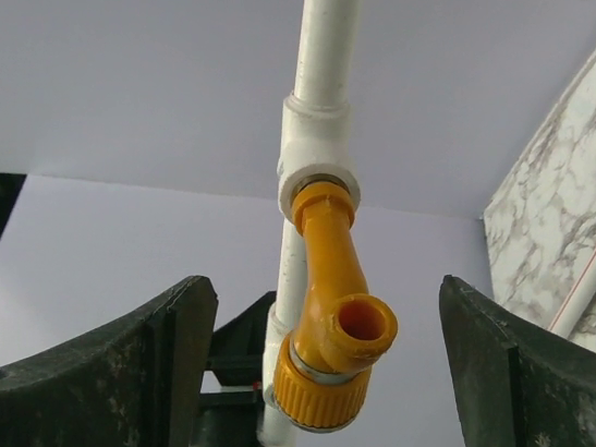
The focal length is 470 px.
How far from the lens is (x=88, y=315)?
0.84 meters

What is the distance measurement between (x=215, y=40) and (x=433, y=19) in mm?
299

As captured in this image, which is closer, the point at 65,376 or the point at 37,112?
the point at 65,376

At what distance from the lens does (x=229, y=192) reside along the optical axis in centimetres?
98.1

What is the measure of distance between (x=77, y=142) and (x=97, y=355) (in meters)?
0.89

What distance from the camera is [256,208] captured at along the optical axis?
0.98 metres

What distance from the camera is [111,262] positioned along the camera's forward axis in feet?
2.95

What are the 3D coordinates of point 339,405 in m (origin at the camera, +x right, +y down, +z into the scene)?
(0.016, 0.067, 0.172)

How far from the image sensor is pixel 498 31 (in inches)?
23.81

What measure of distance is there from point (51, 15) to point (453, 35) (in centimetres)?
54.2

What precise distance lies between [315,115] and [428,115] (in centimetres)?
56.5

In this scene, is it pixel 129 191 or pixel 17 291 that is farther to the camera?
pixel 129 191

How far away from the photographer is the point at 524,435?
0.253 ft

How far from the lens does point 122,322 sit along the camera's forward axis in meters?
0.11

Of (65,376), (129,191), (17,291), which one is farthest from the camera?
(129,191)

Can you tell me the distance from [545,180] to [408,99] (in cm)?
25.1

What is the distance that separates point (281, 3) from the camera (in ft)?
2.01

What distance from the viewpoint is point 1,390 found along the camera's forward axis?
0.225 feet

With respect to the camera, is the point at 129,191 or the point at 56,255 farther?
the point at 129,191

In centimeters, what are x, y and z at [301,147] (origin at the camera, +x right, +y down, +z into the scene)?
(0.2, -3.6, 23.0)

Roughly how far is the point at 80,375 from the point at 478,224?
1.00 metres

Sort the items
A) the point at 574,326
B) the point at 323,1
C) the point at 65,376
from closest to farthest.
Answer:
1. the point at 65,376
2. the point at 323,1
3. the point at 574,326

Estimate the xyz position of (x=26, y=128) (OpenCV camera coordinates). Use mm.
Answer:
(-468, -165, 865)
